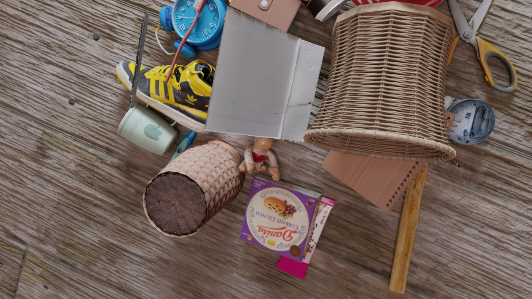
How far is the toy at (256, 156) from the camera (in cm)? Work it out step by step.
Edges: (273, 138), (273, 179)
Real span ≈ 8.4 cm
Apparent span = 179 - 138 = 41 px
Focal length ≈ 380 px
Distance from the camera = focal length × real span / apparent span = 380 × 8.4 / 41 = 77.9 cm
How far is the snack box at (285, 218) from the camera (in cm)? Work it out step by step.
Edges: (289, 183), (270, 250)
Real span ≈ 14.6 cm
Apparent span = √((289 - 270)² + (250 - 183)²) = 70 px
Distance from the camera = focal length × real span / apparent span = 380 × 14.6 / 70 = 79.3 cm
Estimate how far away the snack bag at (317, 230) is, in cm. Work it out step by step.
Edges: (323, 196), (291, 275)
Real span ≈ 18.3 cm
Apparent span = √((323 - 291)² + (275 - 196)²) = 85 px
Distance from the camera = focal length × real span / apparent span = 380 × 18.3 / 85 = 81.8 cm
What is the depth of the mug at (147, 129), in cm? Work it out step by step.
Edges: (124, 116), (172, 144)
Real span ≈ 11.9 cm
Apparent span = √((172 - 124)² + (144 - 116)²) = 56 px
Distance from the camera = focal length × real span / apparent span = 380 × 11.9 / 56 = 80.8 cm
